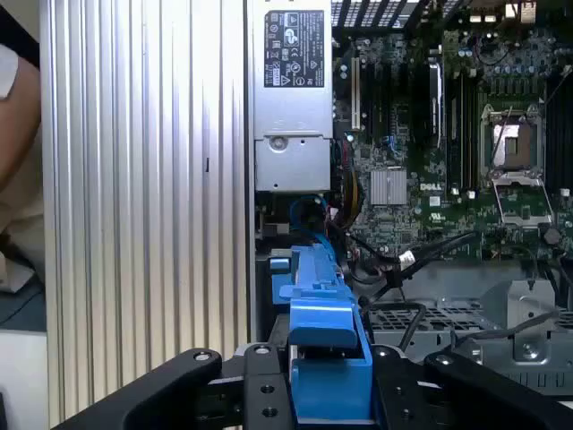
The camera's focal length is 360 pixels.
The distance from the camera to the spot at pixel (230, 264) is 18.3 inches.
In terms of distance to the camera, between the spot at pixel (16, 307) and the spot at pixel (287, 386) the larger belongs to the spot at pixel (16, 307).
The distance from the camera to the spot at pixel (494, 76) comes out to 16.9 inches.
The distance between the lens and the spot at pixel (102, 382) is 18.6 inches.
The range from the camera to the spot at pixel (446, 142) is 17.1 inches.
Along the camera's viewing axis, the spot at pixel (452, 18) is 16.4 inches out.
